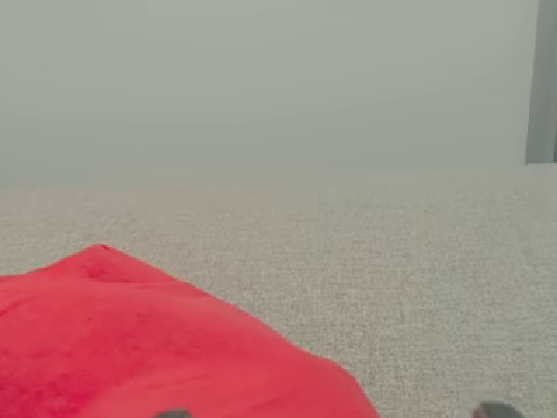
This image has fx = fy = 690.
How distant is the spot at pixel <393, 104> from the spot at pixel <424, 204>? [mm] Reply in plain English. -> Measured point to point, the spot at pixel <424, 204> and the spot at pixel <393, 104> are 386 mm apart.
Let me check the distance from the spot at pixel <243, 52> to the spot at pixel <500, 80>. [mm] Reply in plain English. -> The spot at pixel <243, 52> and the spot at pixel <500, 80> are 268 mm apart.
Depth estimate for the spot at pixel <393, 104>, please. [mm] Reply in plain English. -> The spot at pixel <393, 104> has a depth from the camera of 775 mm.
